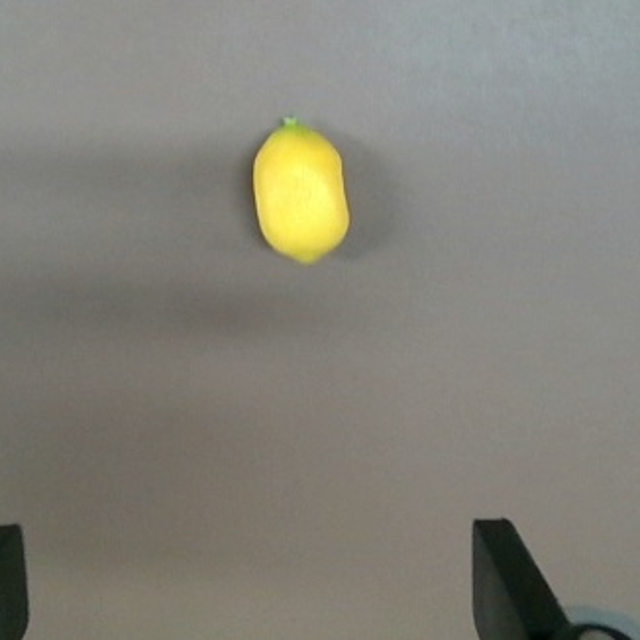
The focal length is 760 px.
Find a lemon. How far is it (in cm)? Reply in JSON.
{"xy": [299, 171], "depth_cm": 45.7}
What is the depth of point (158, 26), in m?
0.504
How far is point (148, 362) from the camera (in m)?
0.561
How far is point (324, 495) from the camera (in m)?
0.571
